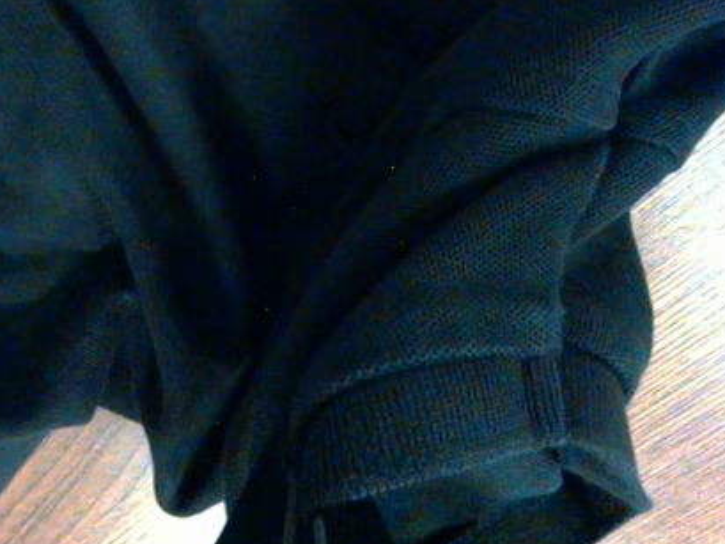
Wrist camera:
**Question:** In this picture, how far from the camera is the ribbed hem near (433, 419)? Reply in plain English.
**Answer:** The ribbed hem near (433, 419) sits 8.5 cm from the camera.

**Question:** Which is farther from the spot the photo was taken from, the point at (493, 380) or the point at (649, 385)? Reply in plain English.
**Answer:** In terms of distance to the camera, between the point at (493, 380) and the point at (649, 385) the larger belongs to the point at (649, 385).

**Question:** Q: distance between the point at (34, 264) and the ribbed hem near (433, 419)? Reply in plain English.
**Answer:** In the real scene, the point at (34, 264) and the ribbed hem near (433, 419) are separated by 12.4 cm, point to point.

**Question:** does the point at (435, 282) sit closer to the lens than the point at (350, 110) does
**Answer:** Yes

